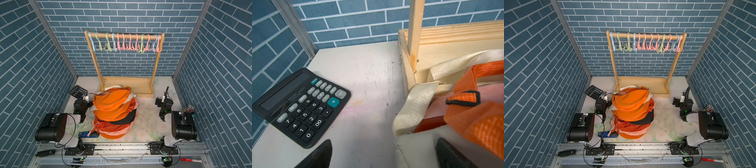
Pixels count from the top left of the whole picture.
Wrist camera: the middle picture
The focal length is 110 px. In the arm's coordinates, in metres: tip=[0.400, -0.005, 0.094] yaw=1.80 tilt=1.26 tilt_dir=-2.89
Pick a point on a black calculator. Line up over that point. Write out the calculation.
Black calculator: at (301, 106)
Where the gripper would land: (388, 161)
Error right in the image ≈ -0.166 m
Error up in the image ≈ 0.082 m
Image right, in the arm's axes = (cos(yaw), sin(yaw)) = (cos(1.80), sin(1.80)) = (-0.227, 0.974)
Image up, in the arm's axes = (-sin(yaw), cos(yaw)) = (-0.974, -0.227)
Move = error right × image right + error up × image up = -0.166 × (-0.227, 0.974) + 0.082 × (-0.974, -0.227) = (-0.042, -0.180) m
Goal = tip + move = (0.400, -0.005) + (-0.042, -0.180) = (0.358, -0.185) m
Length of the move = √((-0.042)² + (-0.180)²) = 0.185 m
Already lined up (within 0.02 m)? 0.185 ≥ 0.02, so no
